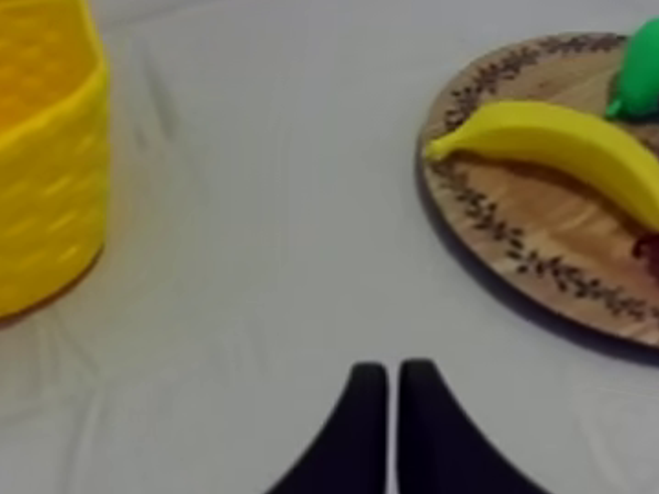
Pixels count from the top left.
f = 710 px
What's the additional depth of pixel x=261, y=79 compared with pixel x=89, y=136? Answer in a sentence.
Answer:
Along the viewing axis, pixel x=261, y=79 lies beyond pixel x=89, y=136 by 20.2 cm.
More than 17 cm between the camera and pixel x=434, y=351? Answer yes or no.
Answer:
Yes
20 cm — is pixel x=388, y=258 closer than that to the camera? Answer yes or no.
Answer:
No
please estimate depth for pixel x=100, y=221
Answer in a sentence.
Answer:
From the viewpoint of this photo, pixel x=100, y=221 is 41.2 cm away.
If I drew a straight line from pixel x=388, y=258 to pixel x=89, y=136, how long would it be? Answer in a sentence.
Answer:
Pixel x=388, y=258 and pixel x=89, y=136 sit about 18.0 cm from each other.
